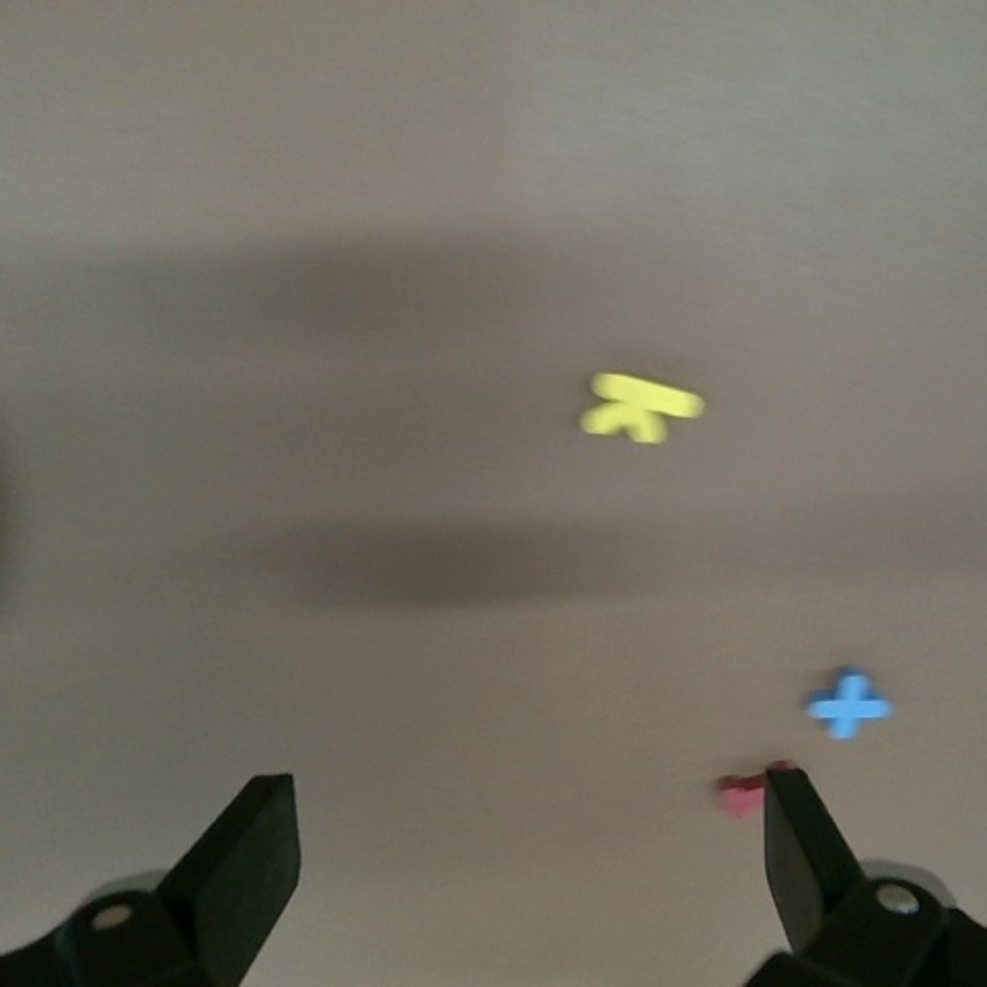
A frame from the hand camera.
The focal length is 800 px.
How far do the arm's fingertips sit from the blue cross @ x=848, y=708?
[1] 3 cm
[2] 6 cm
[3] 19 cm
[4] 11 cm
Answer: 3
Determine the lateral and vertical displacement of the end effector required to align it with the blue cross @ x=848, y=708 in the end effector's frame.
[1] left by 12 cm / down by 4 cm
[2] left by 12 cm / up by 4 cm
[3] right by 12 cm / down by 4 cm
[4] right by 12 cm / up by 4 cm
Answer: 3
